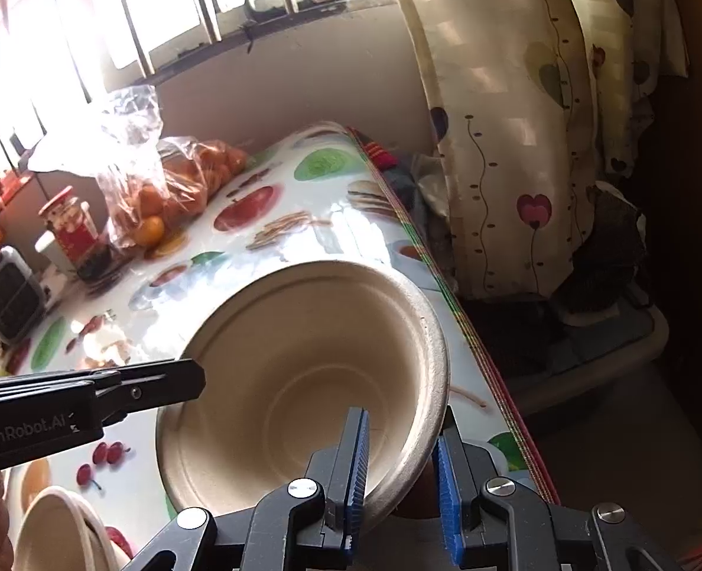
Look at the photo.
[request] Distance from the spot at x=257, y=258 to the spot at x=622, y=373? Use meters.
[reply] 0.594m
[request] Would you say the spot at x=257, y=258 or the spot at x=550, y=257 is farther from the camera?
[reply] the spot at x=550, y=257
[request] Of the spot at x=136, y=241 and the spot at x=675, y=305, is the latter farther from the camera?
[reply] yep
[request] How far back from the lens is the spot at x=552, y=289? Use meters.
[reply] 0.400m
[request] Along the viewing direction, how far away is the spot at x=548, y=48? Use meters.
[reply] 0.275m
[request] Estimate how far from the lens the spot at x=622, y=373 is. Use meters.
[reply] 0.483m
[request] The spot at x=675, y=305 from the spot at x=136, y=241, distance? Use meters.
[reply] 1.012m
